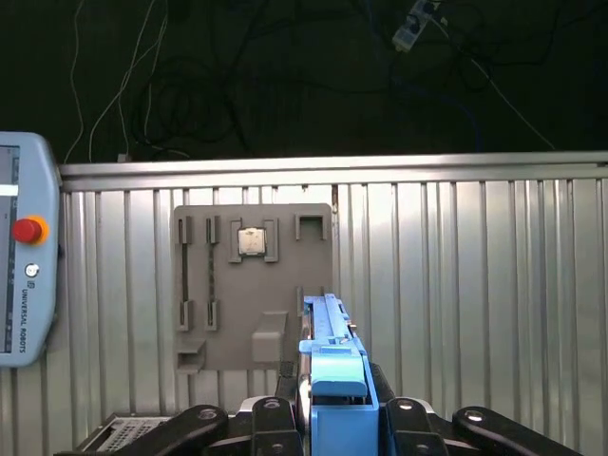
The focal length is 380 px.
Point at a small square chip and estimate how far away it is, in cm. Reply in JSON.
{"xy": [252, 242], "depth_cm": 48.3}
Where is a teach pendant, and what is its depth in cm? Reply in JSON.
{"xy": [24, 257], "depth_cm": 46.5}
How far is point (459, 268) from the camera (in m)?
0.506
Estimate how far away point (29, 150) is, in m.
0.468
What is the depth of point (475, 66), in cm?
134.5
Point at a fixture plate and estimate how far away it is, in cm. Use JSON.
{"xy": [252, 286], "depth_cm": 49.3}
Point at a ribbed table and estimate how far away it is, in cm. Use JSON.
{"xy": [475, 286], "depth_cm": 50.6}
